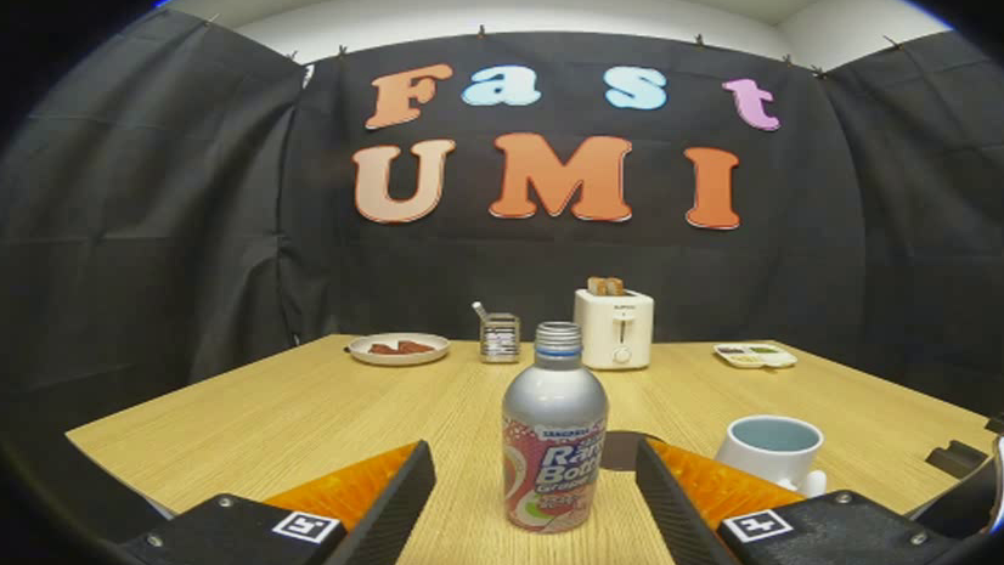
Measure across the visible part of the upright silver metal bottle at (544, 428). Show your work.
Actual size ≈ 6.1 cm
Edge pixels: (502, 428), (605, 428)
Size in the image = 605 - 502 = 103 px
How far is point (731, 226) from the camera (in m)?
0.88
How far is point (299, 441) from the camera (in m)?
0.35
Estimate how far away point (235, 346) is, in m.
0.88
